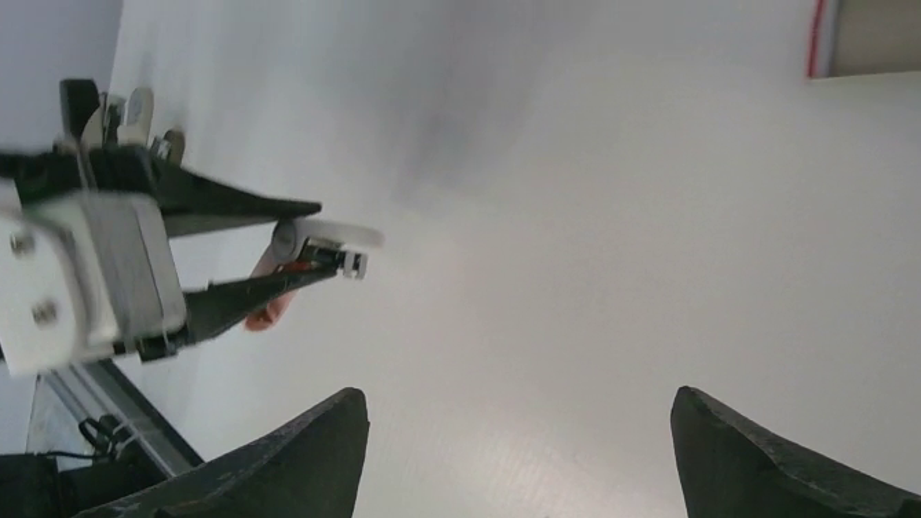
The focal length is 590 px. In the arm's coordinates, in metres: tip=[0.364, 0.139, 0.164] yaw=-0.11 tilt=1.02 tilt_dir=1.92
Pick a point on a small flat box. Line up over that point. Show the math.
Small flat box: at (913, 33)
Where the gripper would land: (715, 362)
Error right in the picture ≈ 0.078 m
Error up in the picture ≈ 0.133 m
Picture right, in the arm's axes = (cos(yaw), sin(yaw)) = (cos(-0.11), sin(-0.11)) = (0.994, -0.110)
Picture up, in the arm's axes = (-sin(yaw), cos(yaw)) = (0.110, 0.994)
Move = error right × picture right + error up × picture up = 0.078 × (0.994, -0.110) + 0.133 × (0.110, 0.994) = (0.092, 0.124) m
Target = tip + move = (0.364, 0.139) + (0.092, 0.124) = (0.456, 0.263) m
Length of the move = √(0.092² + 0.124²) = 0.154 m
Lined up already (within 0.02 m)? 0.154 ≥ 0.02, so no
